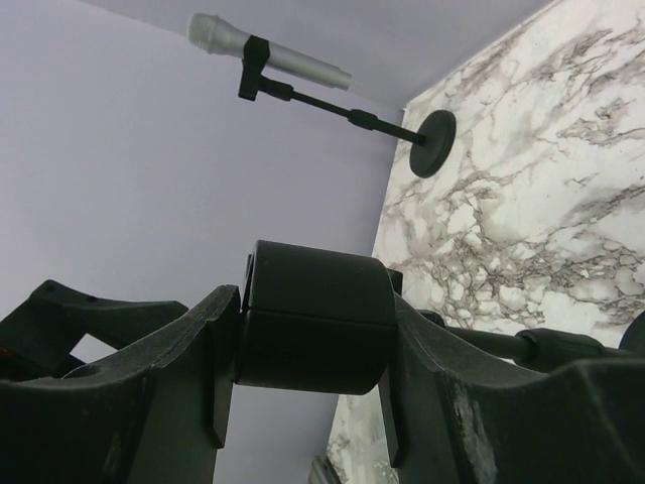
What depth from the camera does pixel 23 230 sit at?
0.651 metres

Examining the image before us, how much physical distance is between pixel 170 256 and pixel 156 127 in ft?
0.766

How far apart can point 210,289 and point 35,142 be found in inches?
14.99

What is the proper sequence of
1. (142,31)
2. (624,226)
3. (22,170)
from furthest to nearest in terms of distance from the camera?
(142,31)
(22,170)
(624,226)

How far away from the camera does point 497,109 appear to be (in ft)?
1.657

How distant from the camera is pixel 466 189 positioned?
52.8 centimetres

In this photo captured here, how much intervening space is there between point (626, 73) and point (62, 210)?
78.6 centimetres

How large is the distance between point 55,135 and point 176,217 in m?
0.237

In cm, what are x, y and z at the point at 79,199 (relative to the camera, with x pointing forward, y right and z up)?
(67.4, -42.3, 7.7)

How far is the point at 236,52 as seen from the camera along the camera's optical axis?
54.7 centimetres

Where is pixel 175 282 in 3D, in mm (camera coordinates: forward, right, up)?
(718, -272, -70)

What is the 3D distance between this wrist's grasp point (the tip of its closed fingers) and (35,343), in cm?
25.2

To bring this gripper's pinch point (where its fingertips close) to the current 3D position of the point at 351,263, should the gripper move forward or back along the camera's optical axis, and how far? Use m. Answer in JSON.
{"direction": "back", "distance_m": 0.029}

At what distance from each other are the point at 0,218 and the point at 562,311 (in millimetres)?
805

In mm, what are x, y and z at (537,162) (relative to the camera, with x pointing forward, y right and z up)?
(416, 225, 86)

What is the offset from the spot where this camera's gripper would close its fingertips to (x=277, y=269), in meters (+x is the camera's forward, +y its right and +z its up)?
(-0.040, -0.007, 0.013)

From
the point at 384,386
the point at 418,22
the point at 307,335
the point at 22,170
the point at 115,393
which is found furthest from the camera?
the point at 22,170

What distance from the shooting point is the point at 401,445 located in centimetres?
10.5

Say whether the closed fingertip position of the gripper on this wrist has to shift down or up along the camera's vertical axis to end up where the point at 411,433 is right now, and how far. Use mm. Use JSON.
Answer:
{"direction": "down", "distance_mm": 25}

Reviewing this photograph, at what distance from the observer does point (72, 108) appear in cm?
67.0

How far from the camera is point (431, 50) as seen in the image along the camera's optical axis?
615 millimetres

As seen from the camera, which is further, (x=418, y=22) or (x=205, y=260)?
(x=205, y=260)

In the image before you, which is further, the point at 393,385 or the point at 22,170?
the point at 22,170

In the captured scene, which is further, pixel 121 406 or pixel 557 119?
pixel 557 119

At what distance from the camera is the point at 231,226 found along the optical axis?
2.442 ft

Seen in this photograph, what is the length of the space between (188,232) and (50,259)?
0.749ft

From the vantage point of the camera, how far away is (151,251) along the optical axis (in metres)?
0.707
